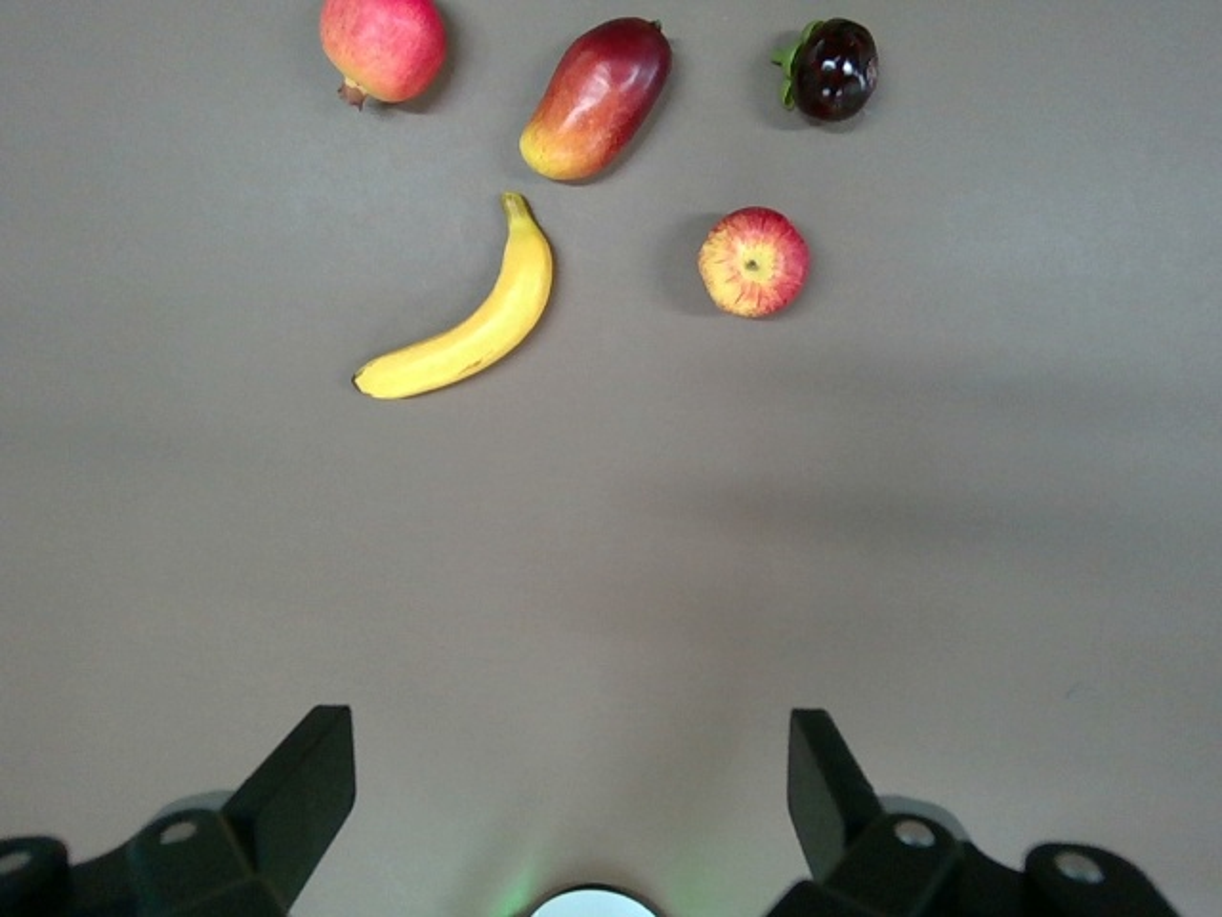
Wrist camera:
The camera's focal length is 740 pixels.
Determine whether the pomegranate at pixel (384,42) or the banana is closer to the camera.
1: the banana
2: the pomegranate
2
Does the apple at pixel (753,262) surpass 0.04 m in width?
1: Yes
2: No
1
How far is the apple at pixel (753,262) from where the picture was taken?
1: 0.497 m
2: 1.052 m
1
